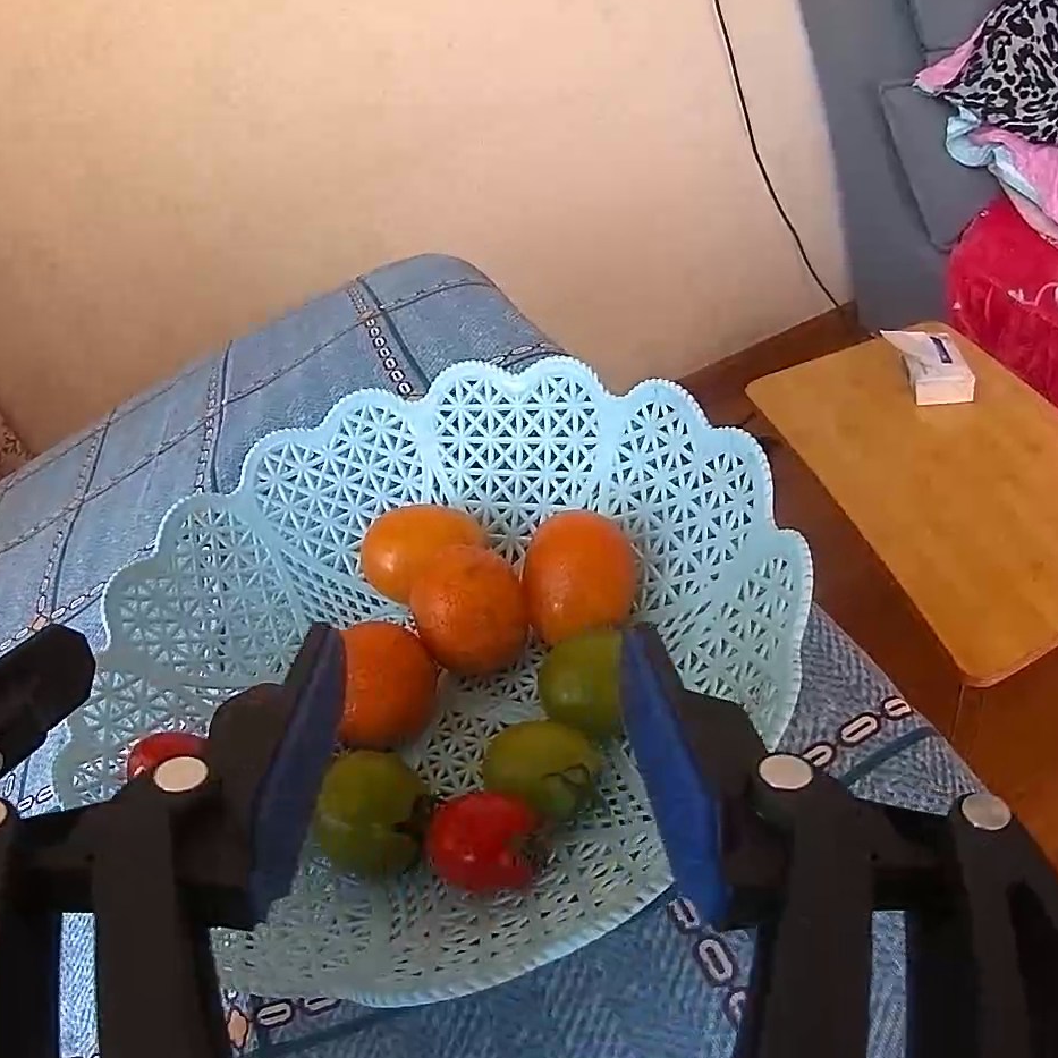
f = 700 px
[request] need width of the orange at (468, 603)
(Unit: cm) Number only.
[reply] 3.2
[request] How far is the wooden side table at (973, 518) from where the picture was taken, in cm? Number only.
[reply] 64.9
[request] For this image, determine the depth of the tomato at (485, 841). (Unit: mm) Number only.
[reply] 138
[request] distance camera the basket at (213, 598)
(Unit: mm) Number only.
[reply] 239
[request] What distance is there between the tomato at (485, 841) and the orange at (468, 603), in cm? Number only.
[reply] 6.9
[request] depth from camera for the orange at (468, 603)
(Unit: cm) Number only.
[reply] 19.1
